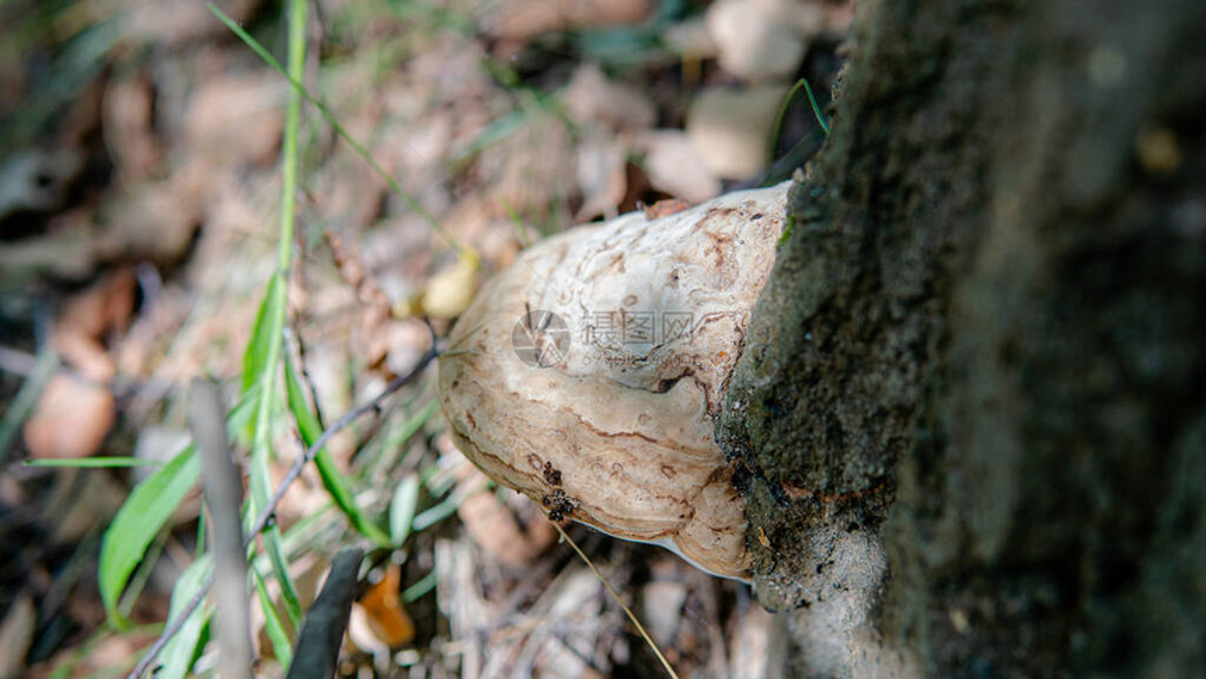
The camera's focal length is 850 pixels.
how wide is the fungus cap, more than 11 cm?
A. Yes B. No

B. No

Identify the one closer to the camera: the green grass blade seen at column 326, row 459 or the fungus cap.
A. the green grass blade B. the fungus cap

B. the fungus cap

